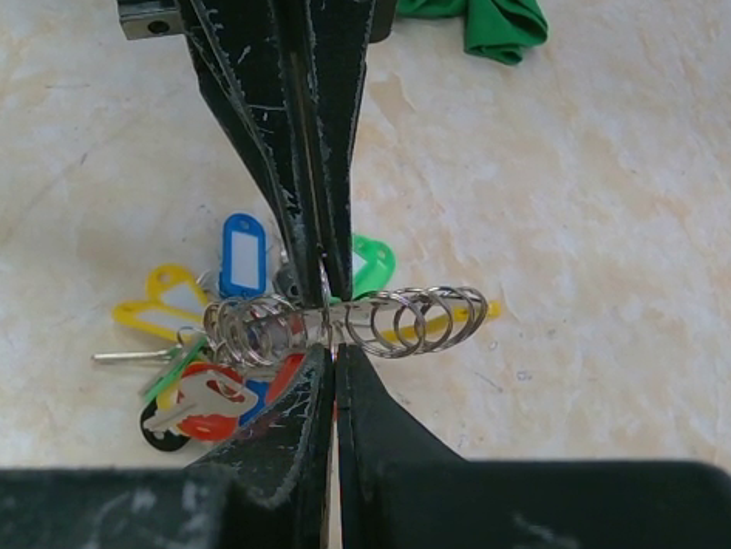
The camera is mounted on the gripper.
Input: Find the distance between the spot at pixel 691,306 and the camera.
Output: ~43.8 centimetres
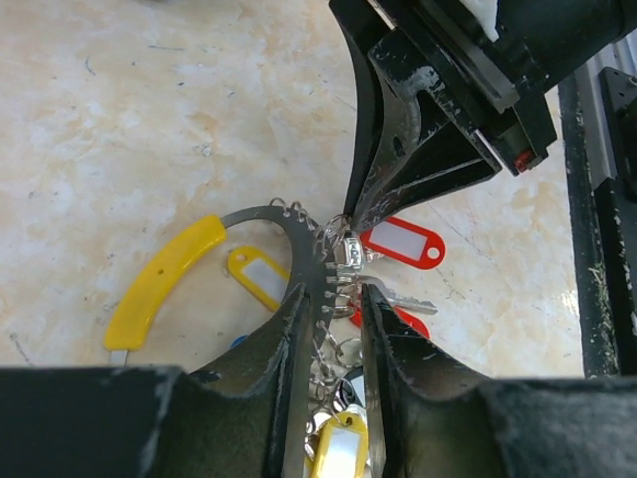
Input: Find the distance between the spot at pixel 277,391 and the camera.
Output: ~6.8 centimetres
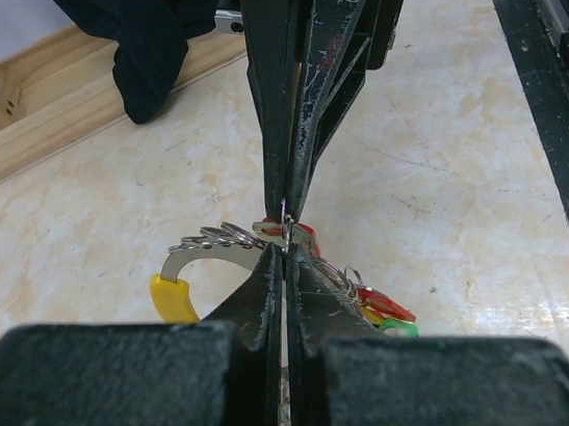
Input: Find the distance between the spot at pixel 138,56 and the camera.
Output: ~42.9 centimetres
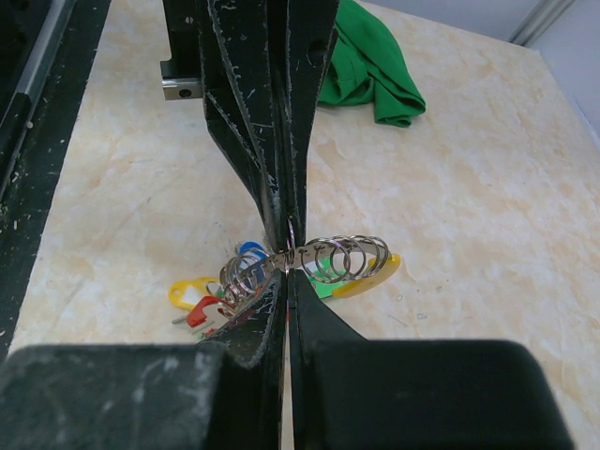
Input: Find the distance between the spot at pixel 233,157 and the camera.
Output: ~17.9 centimetres
